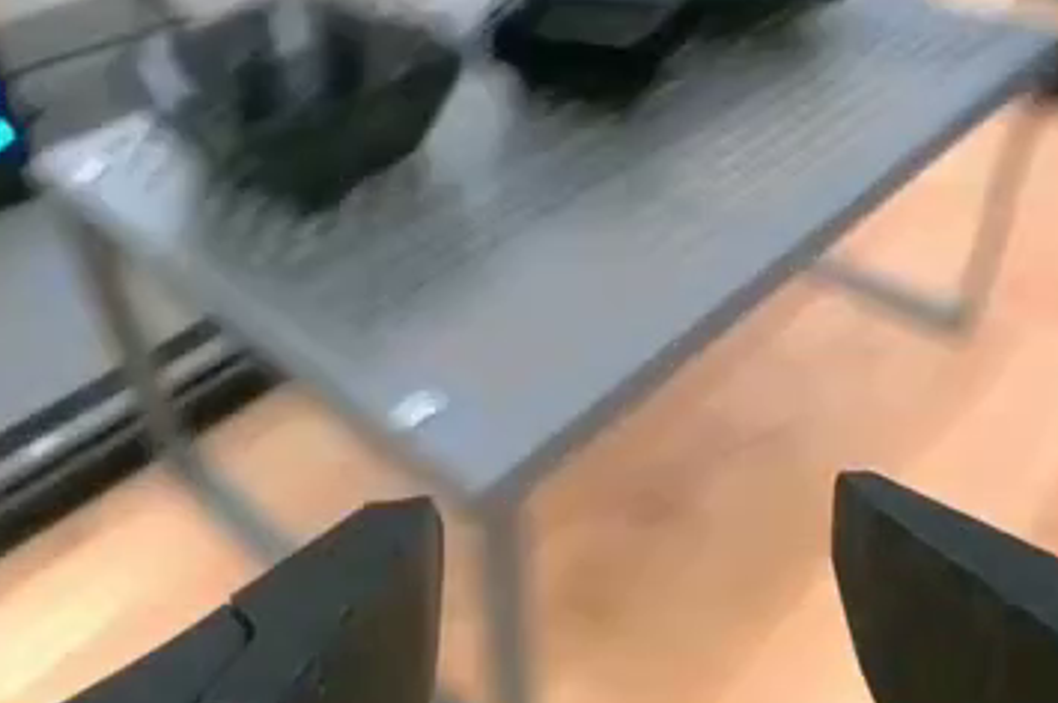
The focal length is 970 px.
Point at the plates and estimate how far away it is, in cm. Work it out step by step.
Location: (302, 87)
Edges: (207, 159), (381, 4)
Apparent size = √((381 - 207)² + (159 - 4)²) = 233 px
True size ≈ 7.7 cm
Depth = focal length · true size / apparent size = 970 · 7.7 / 233 = 32.1 cm
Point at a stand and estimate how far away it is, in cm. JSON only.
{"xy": [654, 183], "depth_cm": 28.8}
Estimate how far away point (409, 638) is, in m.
0.088
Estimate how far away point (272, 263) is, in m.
0.275
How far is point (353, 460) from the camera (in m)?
0.417
